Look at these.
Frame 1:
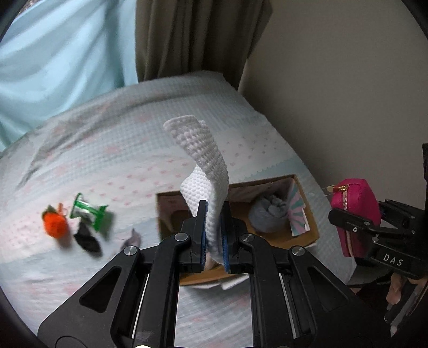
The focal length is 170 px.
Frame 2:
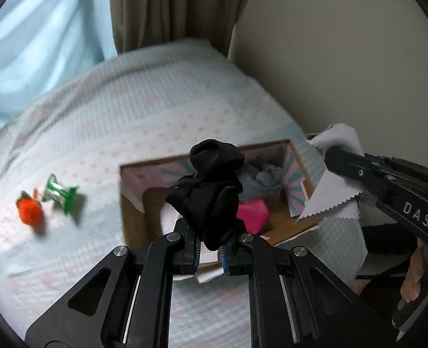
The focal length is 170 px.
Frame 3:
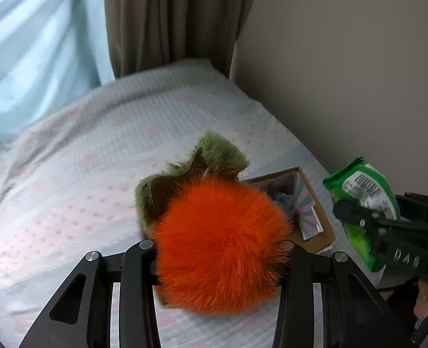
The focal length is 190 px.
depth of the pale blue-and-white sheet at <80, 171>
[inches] 15.0
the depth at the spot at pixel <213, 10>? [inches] 21.7
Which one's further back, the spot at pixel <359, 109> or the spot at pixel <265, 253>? spot at pixel <359, 109>
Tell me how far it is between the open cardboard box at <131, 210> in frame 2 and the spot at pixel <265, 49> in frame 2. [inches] 27.7
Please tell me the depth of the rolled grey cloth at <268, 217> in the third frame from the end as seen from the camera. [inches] 12.9
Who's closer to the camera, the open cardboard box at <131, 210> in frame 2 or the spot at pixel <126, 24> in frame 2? open cardboard box at <131, 210> in frame 2
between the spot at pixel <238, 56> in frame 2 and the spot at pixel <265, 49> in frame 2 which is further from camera spot at pixel <238, 56> in frame 2
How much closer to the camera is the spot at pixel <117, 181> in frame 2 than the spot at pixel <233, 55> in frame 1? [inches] 14.8
